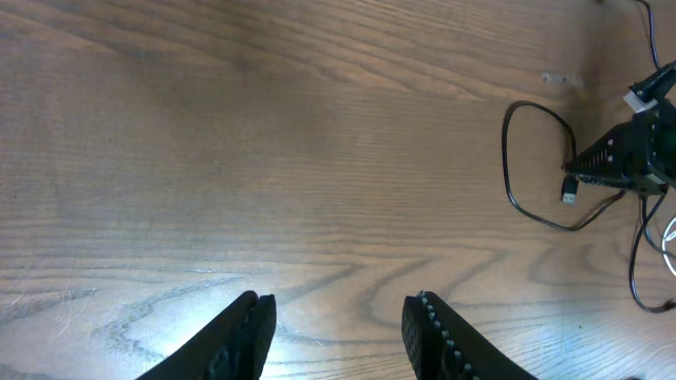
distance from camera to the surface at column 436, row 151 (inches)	15
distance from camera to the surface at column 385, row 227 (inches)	14
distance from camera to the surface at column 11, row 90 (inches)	9
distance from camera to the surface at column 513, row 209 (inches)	16
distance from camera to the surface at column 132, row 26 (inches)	11
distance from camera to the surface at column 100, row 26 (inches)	10
